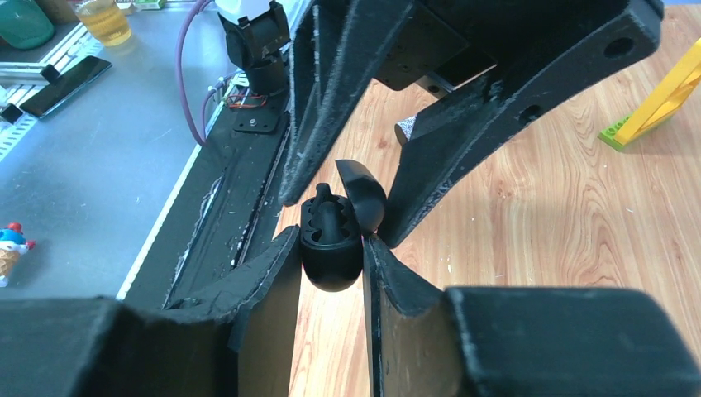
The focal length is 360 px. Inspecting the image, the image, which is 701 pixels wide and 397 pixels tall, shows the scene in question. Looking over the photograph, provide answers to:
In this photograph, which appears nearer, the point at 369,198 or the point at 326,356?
the point at 369,198

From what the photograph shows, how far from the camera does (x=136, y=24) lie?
78.0 centimetres

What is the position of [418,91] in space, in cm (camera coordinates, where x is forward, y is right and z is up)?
(55.2, 11.2, 16.4)

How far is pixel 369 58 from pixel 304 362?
32.3 centimetres

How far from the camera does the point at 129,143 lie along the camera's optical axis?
0.563 metres

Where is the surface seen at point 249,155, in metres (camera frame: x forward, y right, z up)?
(0.519, -0.143, 0.061)

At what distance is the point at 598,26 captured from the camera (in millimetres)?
108

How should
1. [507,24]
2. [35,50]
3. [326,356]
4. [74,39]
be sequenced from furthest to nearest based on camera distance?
[35,50], [74,39], [326,356], [507,24]

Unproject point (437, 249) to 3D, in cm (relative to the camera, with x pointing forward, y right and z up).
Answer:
(40.4, 10.3, -6.0)

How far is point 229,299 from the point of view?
0.077 metres

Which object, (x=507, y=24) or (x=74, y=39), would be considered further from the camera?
(x=74, y=39)

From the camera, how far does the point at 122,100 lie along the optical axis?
62.9cm

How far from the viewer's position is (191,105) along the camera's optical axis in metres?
0.597

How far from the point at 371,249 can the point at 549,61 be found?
0.286ft

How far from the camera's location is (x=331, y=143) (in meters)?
0.127

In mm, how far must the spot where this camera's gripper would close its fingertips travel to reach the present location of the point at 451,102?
81

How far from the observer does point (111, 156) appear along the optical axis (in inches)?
21.71

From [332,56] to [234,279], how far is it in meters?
0.091

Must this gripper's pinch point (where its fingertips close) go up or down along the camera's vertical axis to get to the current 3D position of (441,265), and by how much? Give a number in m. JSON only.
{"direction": "down", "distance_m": 0.058}

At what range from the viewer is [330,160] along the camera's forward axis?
1.624 ft

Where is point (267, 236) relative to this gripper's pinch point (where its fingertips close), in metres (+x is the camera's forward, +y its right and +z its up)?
(0.294, -0.093, -0.033)

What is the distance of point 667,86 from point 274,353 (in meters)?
0.491

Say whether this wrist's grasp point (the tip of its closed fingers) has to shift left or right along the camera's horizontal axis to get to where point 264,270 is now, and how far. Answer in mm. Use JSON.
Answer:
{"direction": "left", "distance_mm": 17}

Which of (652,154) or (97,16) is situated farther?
(97,16)

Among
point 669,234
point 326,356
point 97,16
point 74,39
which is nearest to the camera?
point 326,356

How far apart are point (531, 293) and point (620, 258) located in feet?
1.435

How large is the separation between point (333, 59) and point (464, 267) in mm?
314
